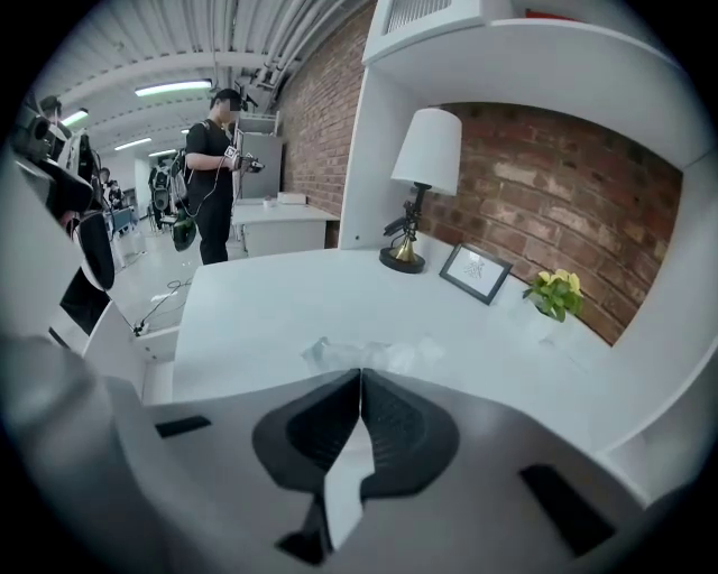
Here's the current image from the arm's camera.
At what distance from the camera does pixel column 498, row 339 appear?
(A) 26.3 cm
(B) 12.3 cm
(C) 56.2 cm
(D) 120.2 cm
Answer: A
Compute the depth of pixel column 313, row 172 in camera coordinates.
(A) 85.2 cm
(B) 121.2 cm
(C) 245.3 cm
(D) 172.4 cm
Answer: B
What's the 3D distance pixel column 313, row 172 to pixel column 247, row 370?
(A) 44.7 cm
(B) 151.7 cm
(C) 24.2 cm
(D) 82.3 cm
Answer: B
